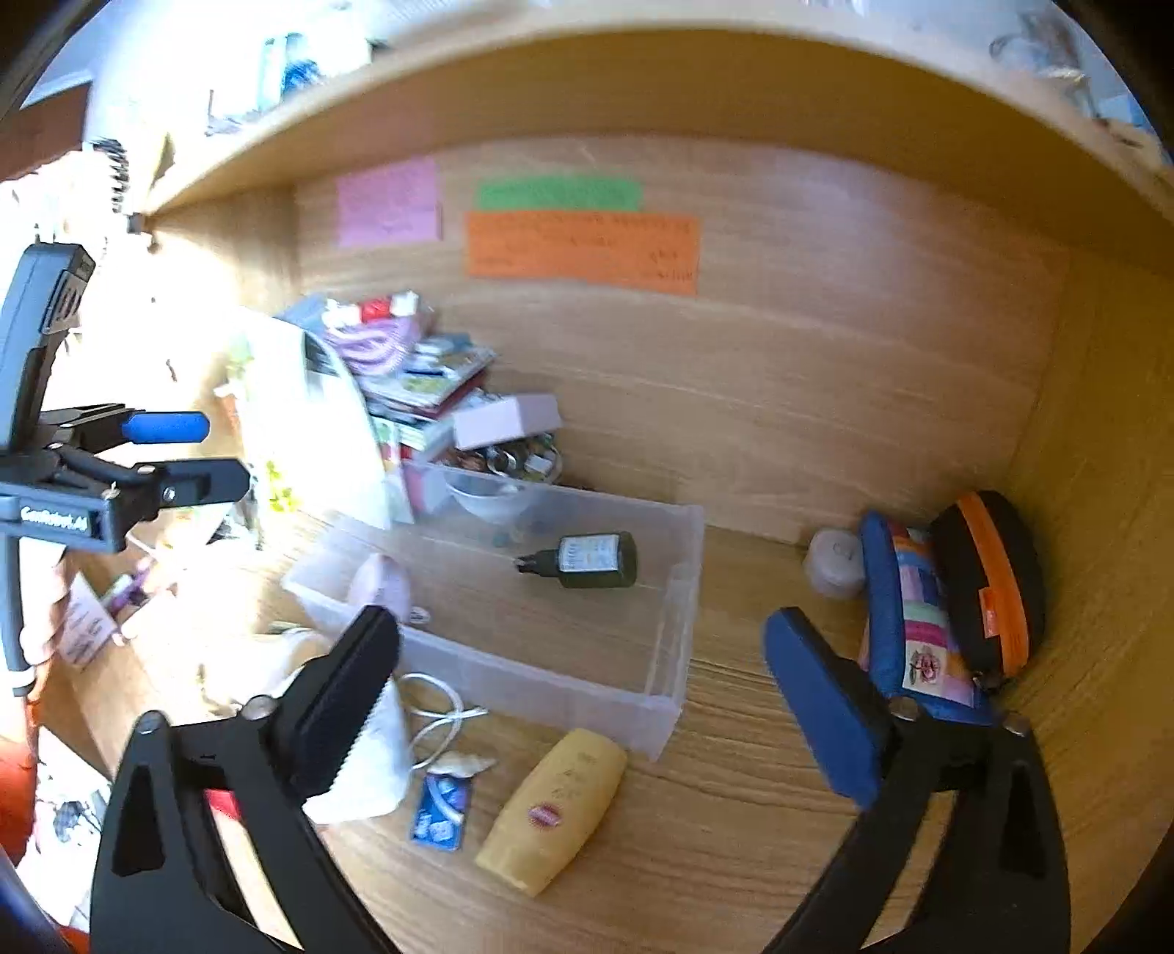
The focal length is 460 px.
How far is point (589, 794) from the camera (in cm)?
20.5
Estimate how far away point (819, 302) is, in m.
0.289
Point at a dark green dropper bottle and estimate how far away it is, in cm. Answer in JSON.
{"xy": [596, 561], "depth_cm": 32.4}
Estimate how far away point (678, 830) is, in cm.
20.3
